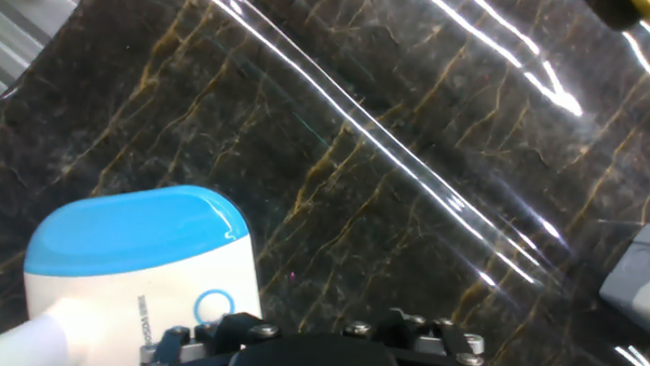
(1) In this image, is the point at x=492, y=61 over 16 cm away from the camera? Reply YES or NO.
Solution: YES
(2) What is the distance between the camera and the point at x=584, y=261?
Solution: 37.5 cm or so.
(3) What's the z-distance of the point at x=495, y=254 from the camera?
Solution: About 37.0 cm from the camera.
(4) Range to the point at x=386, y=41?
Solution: 36.8 cm.
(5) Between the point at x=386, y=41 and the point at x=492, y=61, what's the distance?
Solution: ~8.3 cm
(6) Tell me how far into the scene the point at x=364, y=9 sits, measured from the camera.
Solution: 36.8 cm or so.
